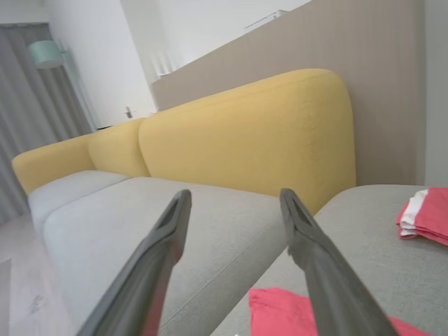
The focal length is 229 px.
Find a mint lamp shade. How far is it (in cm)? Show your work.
Location: (46, 53)
Opposite edges: (33, 60), (59, 48)
Apparent span = sqrt((59 - 33)^2 + (60 - 48)^2) = 29 px
Real span: about 27.8 cm
Depth = focal length * real span / apparent span = 229 * 27.8 / 29 = 219.5 cm
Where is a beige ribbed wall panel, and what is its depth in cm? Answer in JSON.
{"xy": [355, 42], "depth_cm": 69.4}
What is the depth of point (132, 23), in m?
1.496
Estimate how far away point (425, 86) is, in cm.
72.2
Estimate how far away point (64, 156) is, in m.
2.073
